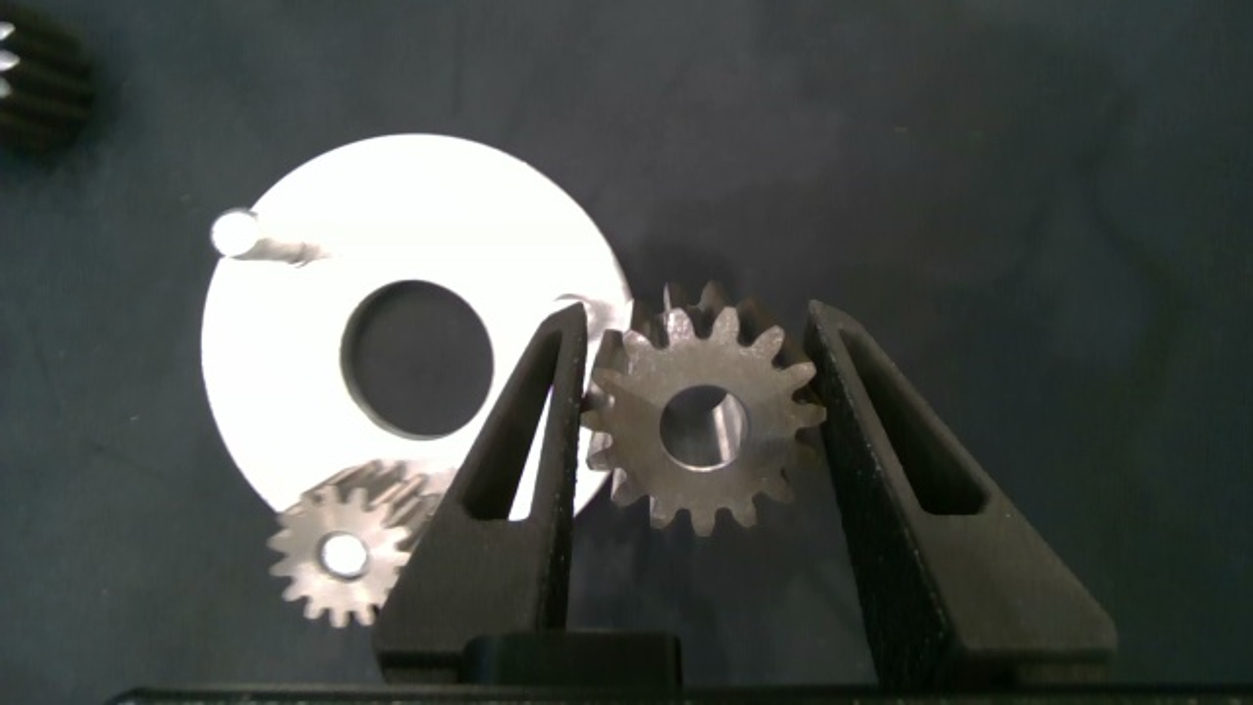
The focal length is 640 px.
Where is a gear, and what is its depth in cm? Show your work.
Pixel: (680, 433)
Edges: (652, 524), (746, 303)
Span in the image = √((746 - 652)² + (524 - 303)²) = 240 px
True span ≈ 4.2 cm
Depth = focal length · true span / span in the image = 640 · 4.2 / 240 = 11.2 cm
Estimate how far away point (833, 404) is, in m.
0.100
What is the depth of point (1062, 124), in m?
0.192
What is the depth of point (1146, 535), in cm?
20.5
